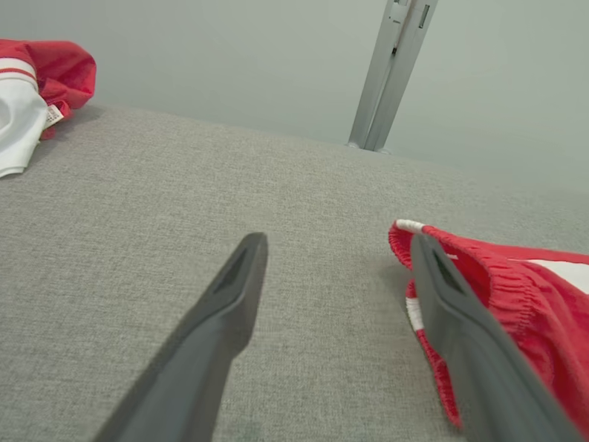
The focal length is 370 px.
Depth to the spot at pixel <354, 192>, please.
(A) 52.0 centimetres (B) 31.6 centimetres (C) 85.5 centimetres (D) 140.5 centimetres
(B)
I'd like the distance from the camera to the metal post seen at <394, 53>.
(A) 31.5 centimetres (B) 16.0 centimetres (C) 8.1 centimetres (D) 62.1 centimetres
(D)
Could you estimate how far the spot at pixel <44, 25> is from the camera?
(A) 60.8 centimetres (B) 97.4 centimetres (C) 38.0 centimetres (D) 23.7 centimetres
(A)
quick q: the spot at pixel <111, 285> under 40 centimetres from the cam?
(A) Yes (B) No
(A)
